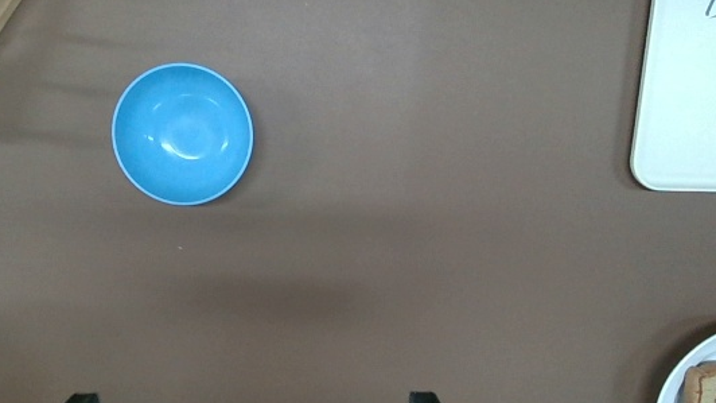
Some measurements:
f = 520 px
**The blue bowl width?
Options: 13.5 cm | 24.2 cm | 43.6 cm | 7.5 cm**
13.5 cm

